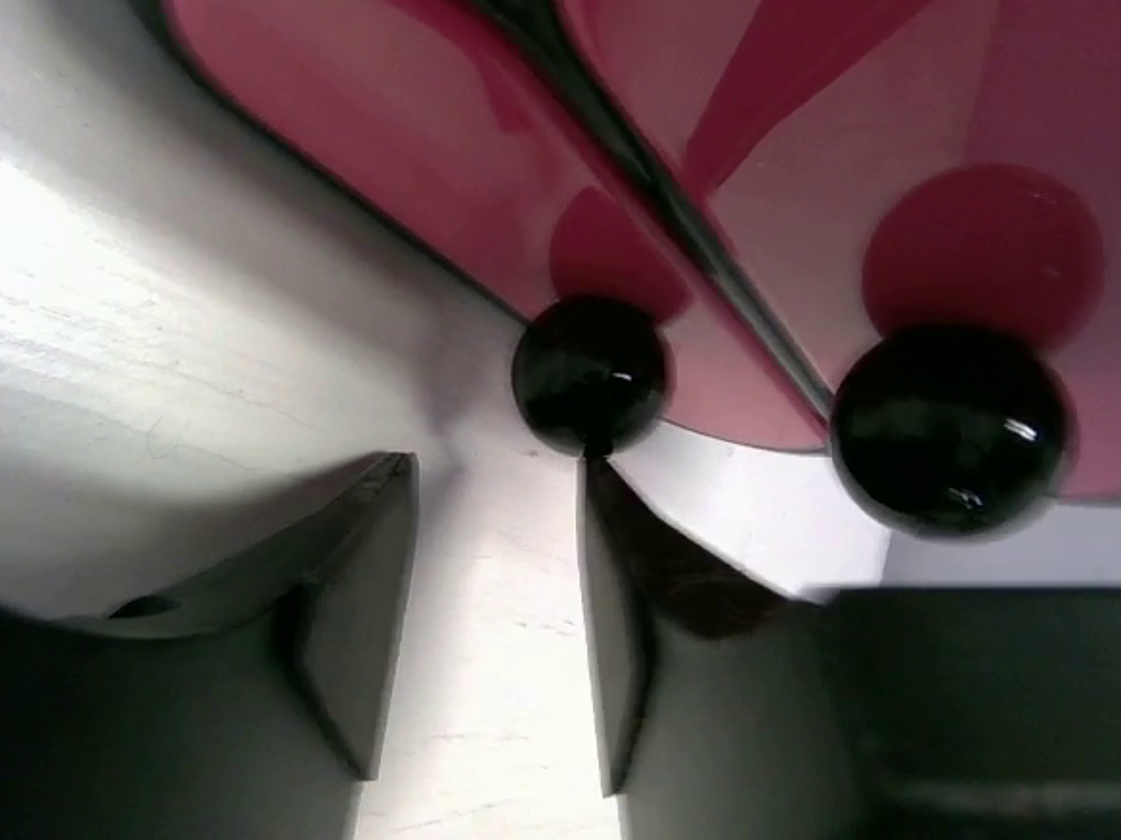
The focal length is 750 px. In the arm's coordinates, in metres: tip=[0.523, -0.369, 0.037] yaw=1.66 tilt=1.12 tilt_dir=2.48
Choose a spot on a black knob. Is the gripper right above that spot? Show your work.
Black knob: at (947, 418)
Spot straight below the gripper: (492, 472)
Error right in the picture ≈ -0.004 m
Error up in the picture ≈ 0.020 m
Picture right, in the arm's axes = (cos(yaw), sin(yaw)) = (cos(1.66), sin(1.66)) = (-0.089, 0.996)
Picture up, in the arm's axes = (-sin(yaw), cos(yaw)) = (-0.996, -0.089)
Move = error right · picture right + error up · picture up = -0.004 · (-0.089, 0.996) + 0.020 · (-0.996, -0.089) = (-0.020, -0.006) m
New position = tip + move = (0.523, -0.369) + (-0.020, -0.006) = (0.503, -0.375) m
Length of the move = √((-0.020)² + (-0.006)²) = 0.021 m
Lined up (within 0.02 m)? 0.021 ≥ 0.02, so no
